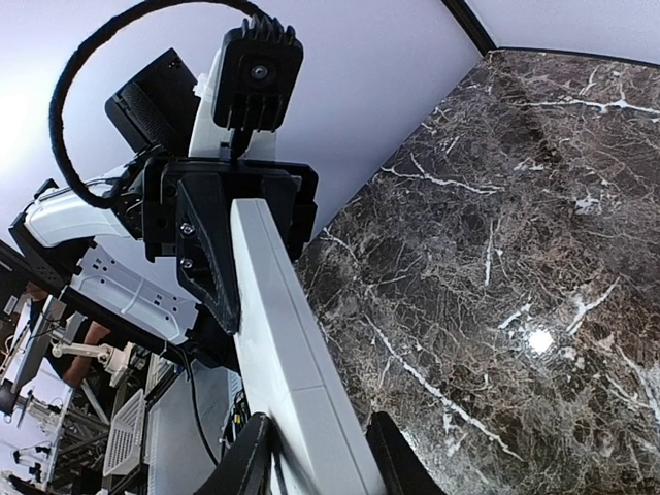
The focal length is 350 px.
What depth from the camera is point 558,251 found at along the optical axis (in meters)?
0.301

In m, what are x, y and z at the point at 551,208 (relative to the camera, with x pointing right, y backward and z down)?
(0.254, -0.330, -0.044)

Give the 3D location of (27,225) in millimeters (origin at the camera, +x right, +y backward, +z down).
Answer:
(-359, -330, -29)

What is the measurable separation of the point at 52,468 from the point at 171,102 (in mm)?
3927

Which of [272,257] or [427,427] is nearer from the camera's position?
[272,257]

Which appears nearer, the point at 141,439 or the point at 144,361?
the point at 141,439

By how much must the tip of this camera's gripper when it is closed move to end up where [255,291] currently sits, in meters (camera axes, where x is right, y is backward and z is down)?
(-0.021, -0.015, -0.039)

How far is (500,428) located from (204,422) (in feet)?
1.843

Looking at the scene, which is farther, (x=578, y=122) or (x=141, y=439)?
(x=141, y=439)

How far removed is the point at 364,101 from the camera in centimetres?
64.1

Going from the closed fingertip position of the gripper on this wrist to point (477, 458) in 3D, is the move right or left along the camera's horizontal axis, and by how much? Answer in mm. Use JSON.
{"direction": "right", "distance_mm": 138}

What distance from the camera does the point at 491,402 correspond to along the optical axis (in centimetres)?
27.5

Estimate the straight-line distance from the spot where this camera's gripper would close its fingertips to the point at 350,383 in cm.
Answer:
34.9

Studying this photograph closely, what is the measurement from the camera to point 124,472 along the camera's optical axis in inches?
31.58

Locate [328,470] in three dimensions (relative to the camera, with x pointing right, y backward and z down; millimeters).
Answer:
(2, -64, 46)

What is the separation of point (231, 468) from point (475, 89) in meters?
0.667

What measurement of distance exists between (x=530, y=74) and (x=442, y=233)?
321 mm

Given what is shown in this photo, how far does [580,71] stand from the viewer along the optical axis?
0.377 meters

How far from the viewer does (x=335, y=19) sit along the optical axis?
555 mm

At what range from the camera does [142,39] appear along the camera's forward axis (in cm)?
48.8

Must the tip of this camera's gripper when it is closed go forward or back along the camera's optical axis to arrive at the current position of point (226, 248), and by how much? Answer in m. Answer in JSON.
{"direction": "forward", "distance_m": 0.050}

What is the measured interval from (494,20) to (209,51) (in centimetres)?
54.3

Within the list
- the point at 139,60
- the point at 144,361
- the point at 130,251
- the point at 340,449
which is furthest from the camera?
the point at 144,361

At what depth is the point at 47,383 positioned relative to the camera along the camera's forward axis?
2.790 m

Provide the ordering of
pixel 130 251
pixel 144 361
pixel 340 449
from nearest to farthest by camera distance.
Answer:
pixel 340 449 < pixel 130 251 < pixel 144 361

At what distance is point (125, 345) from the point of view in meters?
1.294

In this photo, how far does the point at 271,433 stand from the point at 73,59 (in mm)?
152
